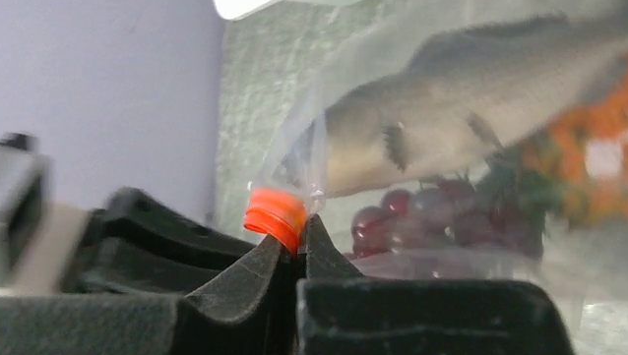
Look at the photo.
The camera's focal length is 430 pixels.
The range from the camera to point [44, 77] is 63.4 centimetres.
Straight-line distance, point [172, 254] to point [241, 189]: 51.7 centimetres.
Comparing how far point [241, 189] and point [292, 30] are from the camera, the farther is point [241, 189].
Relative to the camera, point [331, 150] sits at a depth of 18.3 centimetres.
